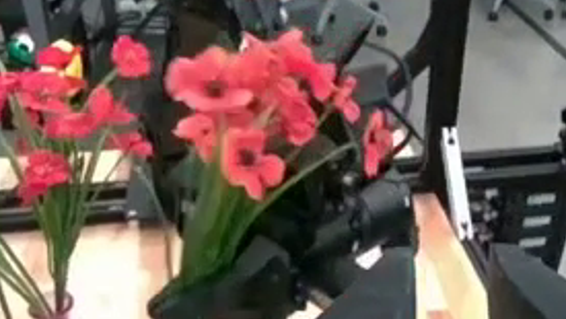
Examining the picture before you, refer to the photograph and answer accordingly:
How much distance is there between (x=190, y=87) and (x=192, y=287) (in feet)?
0.382

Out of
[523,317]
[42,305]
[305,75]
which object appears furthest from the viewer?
[42,305]

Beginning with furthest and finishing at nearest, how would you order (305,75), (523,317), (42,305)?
(42,305), (305,75), (523,317)

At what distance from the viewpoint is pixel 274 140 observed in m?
0.381

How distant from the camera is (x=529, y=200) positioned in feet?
3.189

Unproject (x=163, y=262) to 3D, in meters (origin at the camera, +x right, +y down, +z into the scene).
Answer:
(-0.139, 0.125, 0.845)

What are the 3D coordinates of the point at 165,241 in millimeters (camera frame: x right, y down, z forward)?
(-141, 103, 872)

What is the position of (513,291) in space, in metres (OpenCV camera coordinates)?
(0.030, 0.017, 0.083)

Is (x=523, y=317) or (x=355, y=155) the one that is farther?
(x=355, y=155)

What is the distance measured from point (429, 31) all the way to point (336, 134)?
477 mm

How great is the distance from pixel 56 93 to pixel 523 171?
68.4 cm

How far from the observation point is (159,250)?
0.869 metres

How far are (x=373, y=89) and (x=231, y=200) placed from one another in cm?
13.7

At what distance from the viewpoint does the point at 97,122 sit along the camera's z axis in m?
0.548

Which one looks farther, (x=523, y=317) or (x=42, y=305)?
(x=42, y=305)

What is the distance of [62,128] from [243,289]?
0.214 m

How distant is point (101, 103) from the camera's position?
0.549m

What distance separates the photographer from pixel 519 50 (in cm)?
346.6

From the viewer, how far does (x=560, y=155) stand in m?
0.993

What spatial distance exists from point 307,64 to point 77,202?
28.9 cm

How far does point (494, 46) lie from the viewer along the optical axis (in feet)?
11.547

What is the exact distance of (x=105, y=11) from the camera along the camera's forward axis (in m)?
3.214
